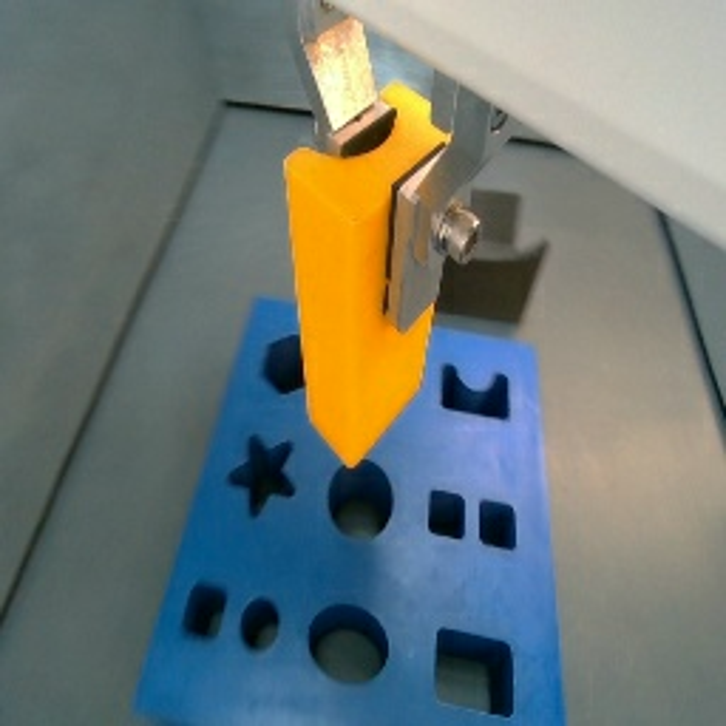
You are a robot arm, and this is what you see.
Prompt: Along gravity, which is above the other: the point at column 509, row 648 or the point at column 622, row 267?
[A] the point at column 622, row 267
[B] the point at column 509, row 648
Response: [B]

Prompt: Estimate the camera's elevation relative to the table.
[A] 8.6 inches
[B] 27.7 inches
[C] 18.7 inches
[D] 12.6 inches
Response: [D]

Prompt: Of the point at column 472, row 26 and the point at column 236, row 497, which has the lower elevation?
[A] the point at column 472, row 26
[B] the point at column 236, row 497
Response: [B]

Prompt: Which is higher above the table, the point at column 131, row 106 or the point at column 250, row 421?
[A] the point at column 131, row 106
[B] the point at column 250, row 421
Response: [A]

